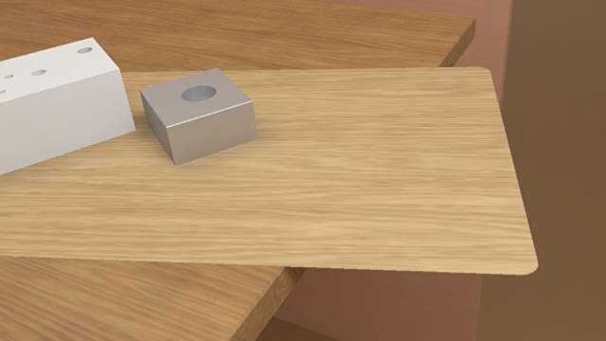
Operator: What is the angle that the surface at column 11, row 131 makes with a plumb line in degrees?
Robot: ~0 degrees.
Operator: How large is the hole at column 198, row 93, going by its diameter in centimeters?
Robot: ~3.2 cm.
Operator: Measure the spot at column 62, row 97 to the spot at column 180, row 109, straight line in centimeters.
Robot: ~10.6 cm.
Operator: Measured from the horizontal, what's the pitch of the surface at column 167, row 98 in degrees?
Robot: ~0 degrees.
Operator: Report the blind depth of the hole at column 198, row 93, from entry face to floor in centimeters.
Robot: ~1.1 cm.
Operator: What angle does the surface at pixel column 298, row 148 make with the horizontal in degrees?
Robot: ~0 degrees.
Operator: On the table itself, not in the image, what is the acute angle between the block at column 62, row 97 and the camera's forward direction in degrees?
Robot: ~63 degrees.
